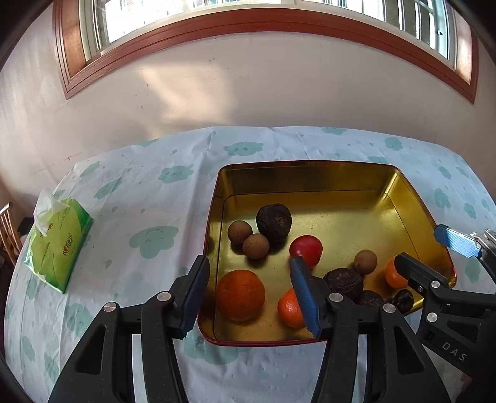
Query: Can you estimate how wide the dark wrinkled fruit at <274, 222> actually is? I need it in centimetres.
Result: About 3.7 cm
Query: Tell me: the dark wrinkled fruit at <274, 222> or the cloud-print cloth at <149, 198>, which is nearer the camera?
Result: The dark wrinkled fruit
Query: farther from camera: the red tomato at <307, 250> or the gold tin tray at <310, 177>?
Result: The gold tin tray
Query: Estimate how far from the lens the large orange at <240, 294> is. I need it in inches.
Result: About 5.0 in
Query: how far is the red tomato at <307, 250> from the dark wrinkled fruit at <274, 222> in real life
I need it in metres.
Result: About 0.042 m
